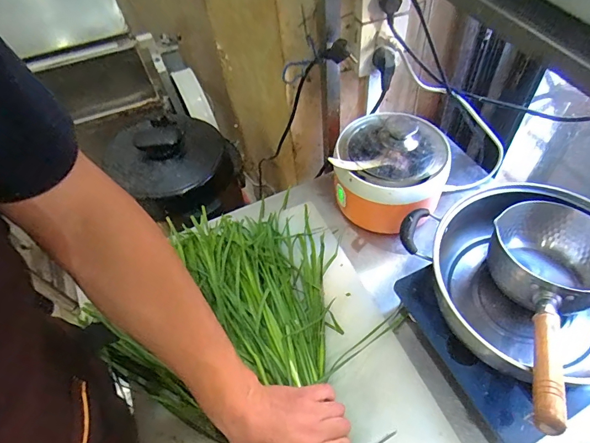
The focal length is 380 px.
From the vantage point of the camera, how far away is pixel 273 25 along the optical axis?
22.81 inches

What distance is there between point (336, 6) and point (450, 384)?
1.796ft

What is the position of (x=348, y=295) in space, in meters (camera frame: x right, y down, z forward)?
(0.084, 0.116, 0.579)

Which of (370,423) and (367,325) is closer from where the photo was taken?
(370,423)

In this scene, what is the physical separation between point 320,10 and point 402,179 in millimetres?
259

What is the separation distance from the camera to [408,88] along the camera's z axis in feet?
2.360

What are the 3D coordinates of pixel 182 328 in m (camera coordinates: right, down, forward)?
(-0.103, 0.100, 0.360)

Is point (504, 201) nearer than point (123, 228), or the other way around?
point (123, 228)

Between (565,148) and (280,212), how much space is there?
0.497 m

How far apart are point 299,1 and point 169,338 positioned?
45.5 cm

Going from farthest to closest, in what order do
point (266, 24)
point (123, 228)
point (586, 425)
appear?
point (266, 24) > point (586, 425) > point (123, 228)

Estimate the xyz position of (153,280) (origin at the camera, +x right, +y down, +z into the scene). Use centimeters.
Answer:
(-12.5, 5.4, 35.3)

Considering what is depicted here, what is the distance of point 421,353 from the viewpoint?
521 millimetres

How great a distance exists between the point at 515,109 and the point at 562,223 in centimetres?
17.8

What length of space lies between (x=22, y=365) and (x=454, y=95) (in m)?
0.614

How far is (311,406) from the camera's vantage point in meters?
0.419

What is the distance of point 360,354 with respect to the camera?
1.708ft

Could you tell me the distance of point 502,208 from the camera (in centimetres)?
52.6

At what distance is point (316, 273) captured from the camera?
0.596 metres

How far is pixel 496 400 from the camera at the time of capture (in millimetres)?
433

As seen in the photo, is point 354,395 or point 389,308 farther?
point 389,308

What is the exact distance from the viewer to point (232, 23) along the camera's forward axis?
2.543 feet

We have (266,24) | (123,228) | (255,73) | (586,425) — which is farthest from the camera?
(255,73)
